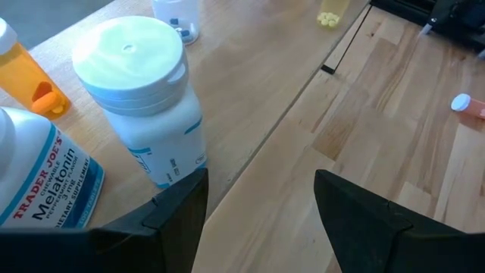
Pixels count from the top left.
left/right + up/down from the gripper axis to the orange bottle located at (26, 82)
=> 138 mm left, then 38 mm up
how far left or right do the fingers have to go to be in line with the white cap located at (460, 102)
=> 325 mm right
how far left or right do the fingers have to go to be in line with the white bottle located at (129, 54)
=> 52 mm left
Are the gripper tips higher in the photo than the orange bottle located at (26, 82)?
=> no
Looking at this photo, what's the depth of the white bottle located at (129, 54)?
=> 88 mm
